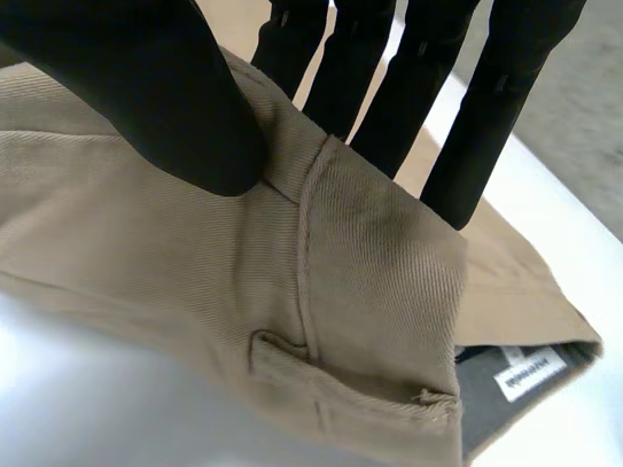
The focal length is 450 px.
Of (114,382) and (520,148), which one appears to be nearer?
(114,382)

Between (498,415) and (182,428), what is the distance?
7.20 inches

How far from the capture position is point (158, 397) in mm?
199

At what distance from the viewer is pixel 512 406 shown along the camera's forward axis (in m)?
0.279

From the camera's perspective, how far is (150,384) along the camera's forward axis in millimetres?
200

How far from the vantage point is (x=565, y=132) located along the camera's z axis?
2.054 ft

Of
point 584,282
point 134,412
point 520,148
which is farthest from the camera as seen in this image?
point 520,148

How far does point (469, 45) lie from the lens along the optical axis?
26.73 inches

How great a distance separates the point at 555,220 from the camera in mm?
542

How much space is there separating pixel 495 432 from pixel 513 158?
1.431ft

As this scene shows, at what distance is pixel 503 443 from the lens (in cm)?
26.9

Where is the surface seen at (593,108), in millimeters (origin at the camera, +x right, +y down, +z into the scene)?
(376, -167, 597)

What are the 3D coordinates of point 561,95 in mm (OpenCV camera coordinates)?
(345, -190, 618)

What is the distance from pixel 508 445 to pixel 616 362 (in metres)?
0.178

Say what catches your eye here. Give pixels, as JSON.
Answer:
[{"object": "waistband", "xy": [378, 244]}, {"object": "tan twill garment", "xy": [378, 279]}]

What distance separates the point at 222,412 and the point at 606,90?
629 mm

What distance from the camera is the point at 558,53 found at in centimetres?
60.7

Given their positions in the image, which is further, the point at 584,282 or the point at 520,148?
the point at 520,148
